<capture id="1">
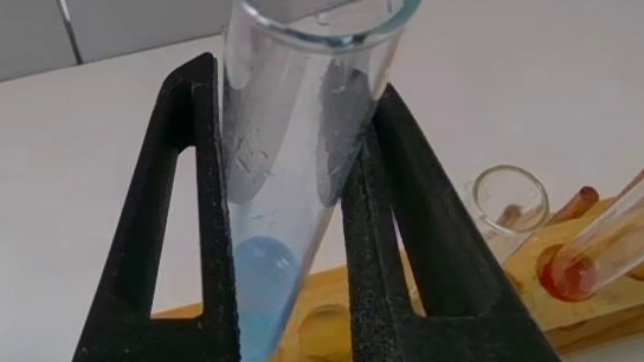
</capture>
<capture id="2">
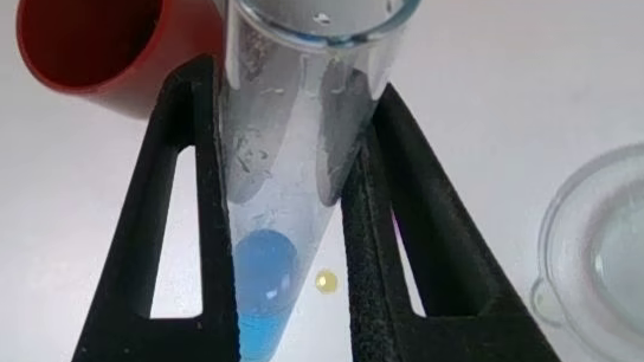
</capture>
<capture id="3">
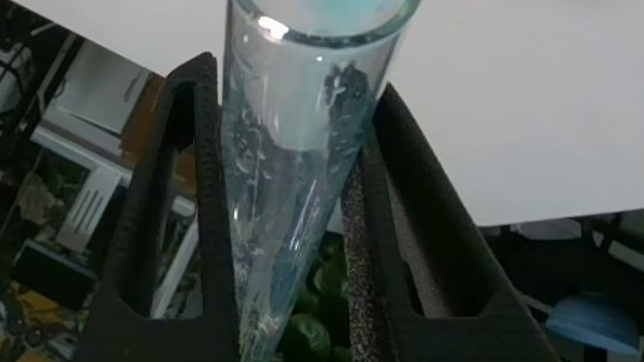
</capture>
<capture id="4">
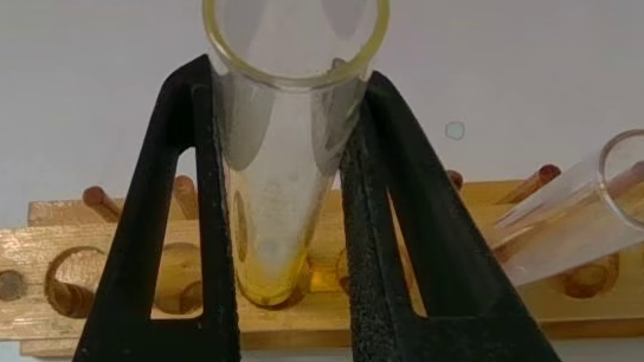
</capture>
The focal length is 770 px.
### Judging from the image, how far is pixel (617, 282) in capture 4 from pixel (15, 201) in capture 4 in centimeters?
Measured in 3D, the distance from pixel (617, 282) in capture 4 to pixel (15, 201) in capture 4 is 24.5 centimeters.

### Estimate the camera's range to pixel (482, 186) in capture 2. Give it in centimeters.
In camera coordinates, pixel (482, 186) in capture 2 has a depth of 36.5 centimeters.

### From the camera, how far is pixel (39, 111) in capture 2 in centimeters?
The estimated depth of pixel (39, 111) in capture 2 from the camera is 44.1 centimeters.

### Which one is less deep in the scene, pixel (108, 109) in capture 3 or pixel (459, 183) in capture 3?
Measured from the camera, the closer of pixel (108, 109) in capture 3 and pixel (459, 183) in capture 3 is pixel (459, 183) in capture 3.

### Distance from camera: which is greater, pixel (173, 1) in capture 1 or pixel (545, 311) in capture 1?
When pixel (173, 1) in capture 1 and pixel (545, 311) in capture 1 are compared by camera distance, the farther is pixel (173, 1) in capture 1.

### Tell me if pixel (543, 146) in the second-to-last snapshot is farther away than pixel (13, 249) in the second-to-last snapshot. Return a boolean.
False

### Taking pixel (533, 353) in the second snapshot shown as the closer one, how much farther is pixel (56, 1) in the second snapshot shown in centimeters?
The additional distance from the camera to pixel (56, 1) in the second snapshot shown, beyond pixel (533, 353) in the second snapshot shown, is 27.3 centimeters.

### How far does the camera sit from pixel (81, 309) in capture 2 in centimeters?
From the lens, pixel (81, 309) in capture 2 is about 41.4 centimeters away.

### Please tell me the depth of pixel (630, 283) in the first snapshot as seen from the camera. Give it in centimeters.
Seen from the camera, pixel (630, 283) in the first snapshot lies at a depth of 29.9 centimeters.

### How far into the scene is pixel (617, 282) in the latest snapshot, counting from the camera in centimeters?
Seen from the camera, pixel (617, 282) in the latest snapshot lies at a depth of 24.5 centimeters.

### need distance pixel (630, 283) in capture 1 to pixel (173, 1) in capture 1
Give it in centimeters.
The distance from pixel (630, 283) in capture 1 to pixel (173, 1) in capture 1 is 25.8 centimeters.

